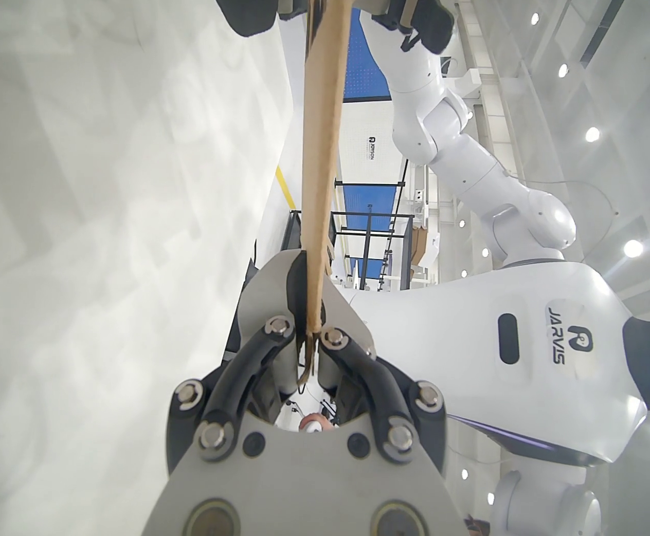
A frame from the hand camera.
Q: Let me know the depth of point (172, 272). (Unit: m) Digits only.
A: 0.24
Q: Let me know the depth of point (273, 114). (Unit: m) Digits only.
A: 0.46
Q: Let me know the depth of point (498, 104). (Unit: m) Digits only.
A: 4.68
